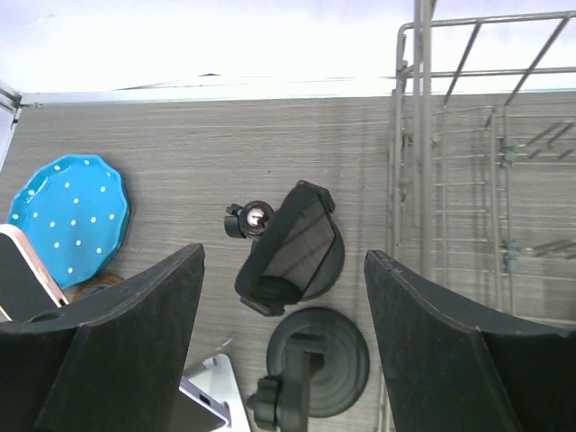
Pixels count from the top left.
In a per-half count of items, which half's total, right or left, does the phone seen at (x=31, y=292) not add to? Right.
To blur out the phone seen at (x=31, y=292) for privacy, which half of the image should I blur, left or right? Left.
